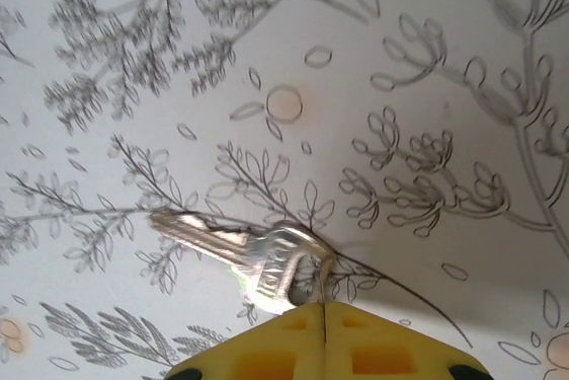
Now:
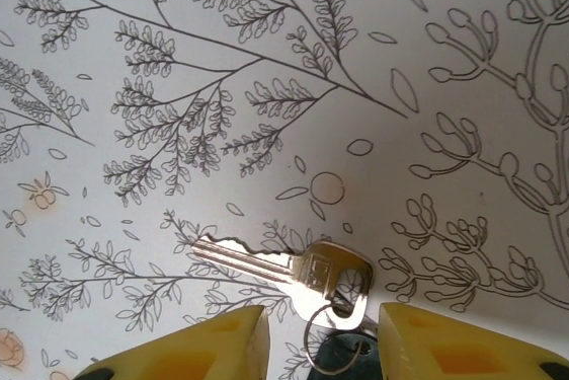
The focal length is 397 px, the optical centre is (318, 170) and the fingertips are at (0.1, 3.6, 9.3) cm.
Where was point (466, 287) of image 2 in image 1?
[430, 209]
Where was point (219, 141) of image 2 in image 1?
[168, 56]
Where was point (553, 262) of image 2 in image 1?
[520, 179]
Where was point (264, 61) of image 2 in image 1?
out of view
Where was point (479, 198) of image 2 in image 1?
[444, 110]
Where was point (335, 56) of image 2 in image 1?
out of view
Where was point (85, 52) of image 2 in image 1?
out of view
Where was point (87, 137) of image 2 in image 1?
[25, 56]
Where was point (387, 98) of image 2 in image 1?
[346, 1]
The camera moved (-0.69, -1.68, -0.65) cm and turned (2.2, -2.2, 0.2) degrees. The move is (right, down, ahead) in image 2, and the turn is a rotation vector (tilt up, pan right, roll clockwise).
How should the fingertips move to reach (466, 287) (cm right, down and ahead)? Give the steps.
Same point in image 1: (430, 209)
Lens distortion: small
Corrected for the turn = (430, 209) rotated by (-2.2, 2.2, -0.2) degrees = (447, 225)
Shift in y = 225 − 287 = -62 px
Pixels from centre = 225 − 170 = 55 px
Depth = (focal length × move down − pixels from centre × move ahead) ÷ shift = (397 × (-1.68) − 55 × (-0.65)) ÷ (-62) = (-666.96 − (-35.75)) ÷ (-62) = -631.21 ÷ (-62) = 10.2 cm
Right of the camera = (x − centre x) × depth ÷ focal length = (466 − 318) × 10.2 ÷ 397 = 3.8 cm
Down from the camera = (y − centre y) × depth ÷ focal length = (287 − 170) × 10.2 ÷ 397 = 3.0 cm
From the fingertips = (right, down, depth) − fingertips = (3.8, 3.0, 10.2) − (0.1, 3.6, 9.3) = (3.7, -0.6, 0.9) cm
Is that point where the fingertips would close? maybe
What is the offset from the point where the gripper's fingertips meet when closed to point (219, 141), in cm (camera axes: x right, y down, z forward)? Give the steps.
Same point in image 1: (168, 56)
Lens distortion: small
Corrected for the turn = (168, 56) rotated by (-2.2, 2.2, -0.2) degrees = (186, 74)
Shift in y = 74 − 141 = -67 px
Pixels from centre = 74 − 170 = -96 px
Depth = (focal length × move down − pixels from centre × move ahead) ÷ shift = (397 × (-1.68) − (-96) × (-0.65)) ÷ (-67) = (-666.96 − 62.4) ÷ (-67) = -729.36 ÷ (-67) = 10.9 cm
Right of the camera = (x − centre x) × depth ÷ focal length = (219 − 318) × 10.9 ÷ 397 = -2.7 cm
Down from the camera = (y − centre y) × depth ÷ focal length = (141 − 170) × 10.9 ÷ 397 = -0.8 cm
From the fingertips = (right, down, depth) − fingertips = (-2.7, -0.8, 10.9) − (0.1, 3.6, 9.3) = (-2.8, -4.4, 1.6) cm
Is that point where the fingertips would close? no
